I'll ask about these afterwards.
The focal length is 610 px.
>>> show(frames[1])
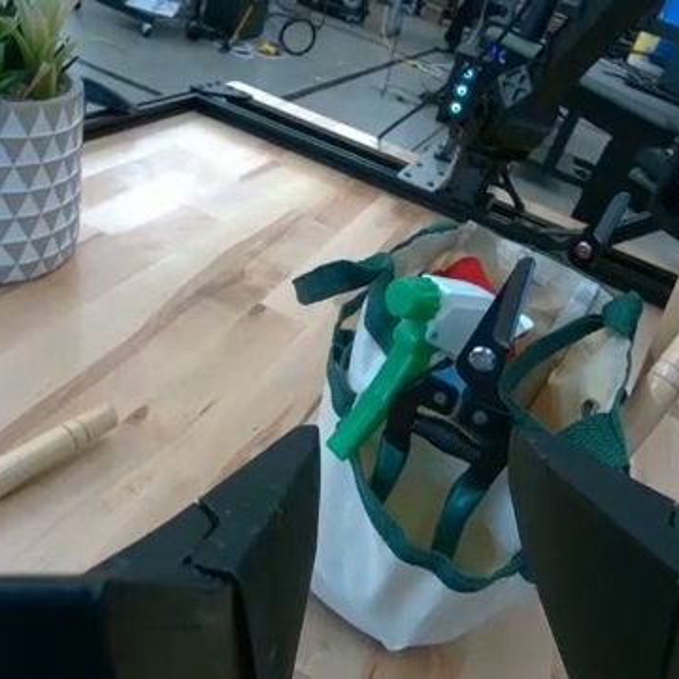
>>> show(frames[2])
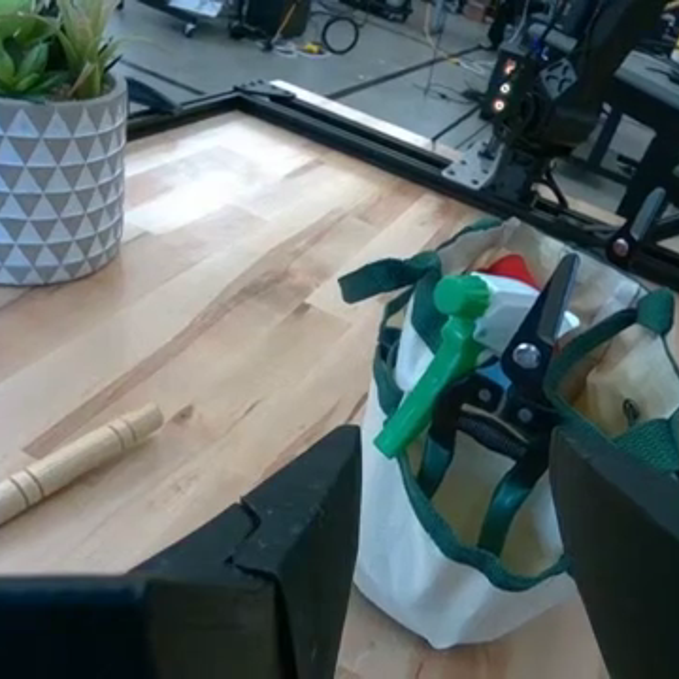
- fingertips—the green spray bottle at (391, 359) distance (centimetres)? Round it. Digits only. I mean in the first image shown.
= 12
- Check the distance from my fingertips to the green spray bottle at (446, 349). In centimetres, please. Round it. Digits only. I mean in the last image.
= 11
